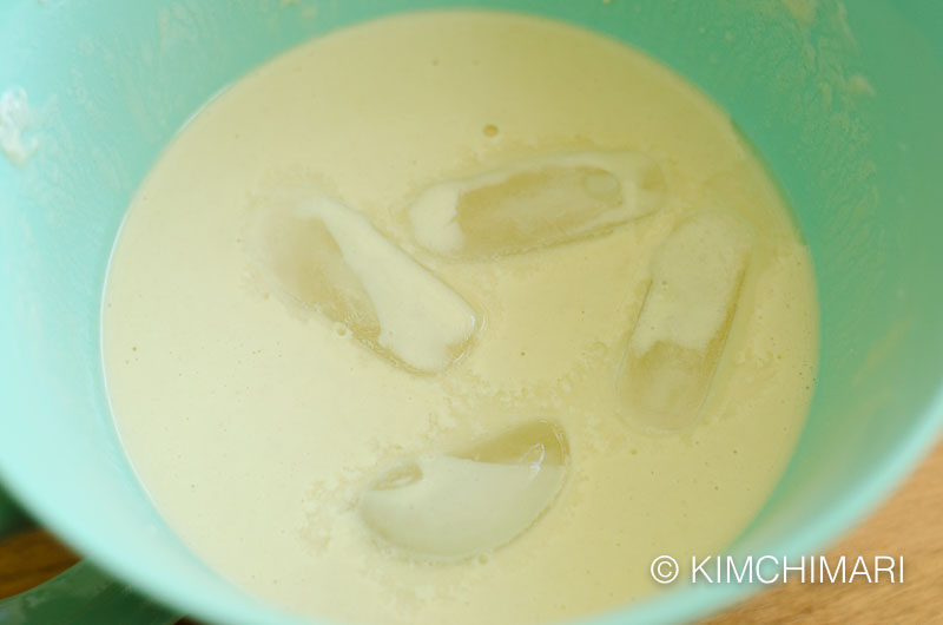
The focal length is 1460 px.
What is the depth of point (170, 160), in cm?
34.1
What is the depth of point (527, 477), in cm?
29.1
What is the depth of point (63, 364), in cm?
30.1
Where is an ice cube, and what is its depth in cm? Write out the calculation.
Location: (535, 203)
Opposite edges: (413, 229), (663, 177)
Apparent span = √((663 - 413)² + (229 - 177)²) = 255 px
Real span ≈ 5.7 cm
Distance from the camera = focal length × real span / apparent span = 1460 × 5.7 / 255 = 32.6 cm
